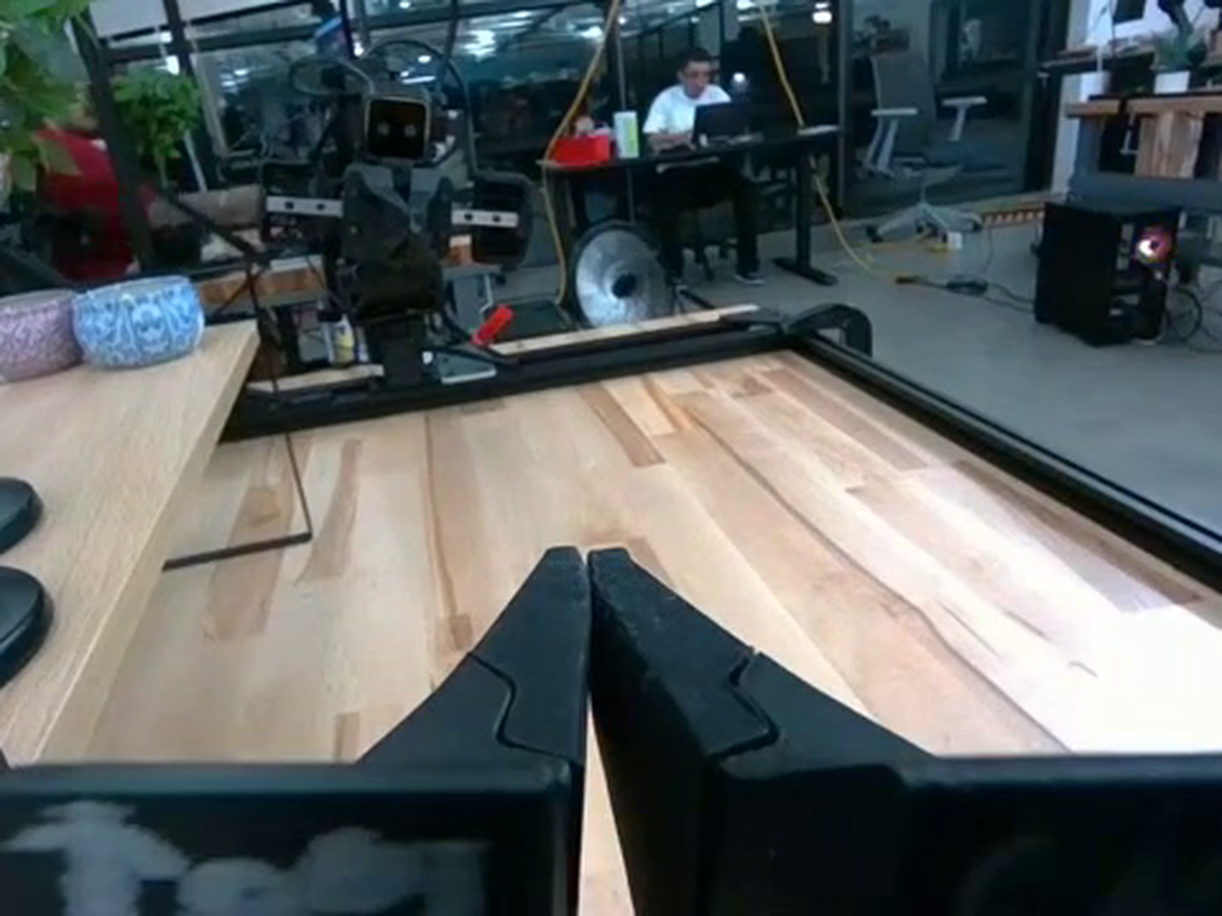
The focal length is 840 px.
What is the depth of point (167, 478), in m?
0.273
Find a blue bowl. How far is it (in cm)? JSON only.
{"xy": [136, 317], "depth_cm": 42.2}
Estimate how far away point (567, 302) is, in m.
3.509
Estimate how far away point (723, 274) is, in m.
4.633
